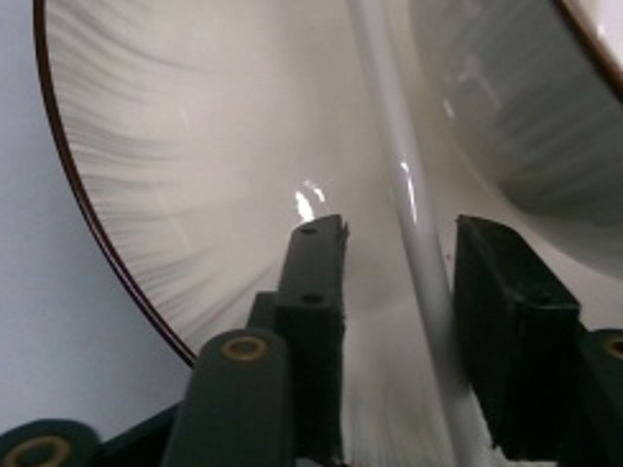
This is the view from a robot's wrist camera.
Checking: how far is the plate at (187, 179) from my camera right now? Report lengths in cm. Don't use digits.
eleven centimetres
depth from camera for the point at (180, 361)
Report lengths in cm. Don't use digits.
twelve centimetres
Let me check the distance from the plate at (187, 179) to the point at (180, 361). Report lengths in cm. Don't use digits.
four centimetres
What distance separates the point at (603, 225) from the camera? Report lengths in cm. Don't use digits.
eight centimetres
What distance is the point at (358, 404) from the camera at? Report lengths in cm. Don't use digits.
ten centimetres
